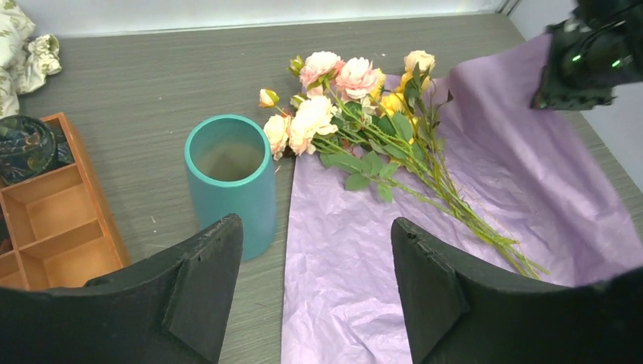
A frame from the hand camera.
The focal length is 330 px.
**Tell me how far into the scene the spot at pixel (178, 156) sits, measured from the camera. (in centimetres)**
49.5

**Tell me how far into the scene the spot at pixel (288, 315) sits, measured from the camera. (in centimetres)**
42.0

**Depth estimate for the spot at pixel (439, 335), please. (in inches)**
3.5

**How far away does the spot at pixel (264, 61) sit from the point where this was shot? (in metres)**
0.611

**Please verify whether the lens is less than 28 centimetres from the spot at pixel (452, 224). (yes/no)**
No

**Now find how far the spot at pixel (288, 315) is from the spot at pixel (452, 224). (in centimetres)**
28.6

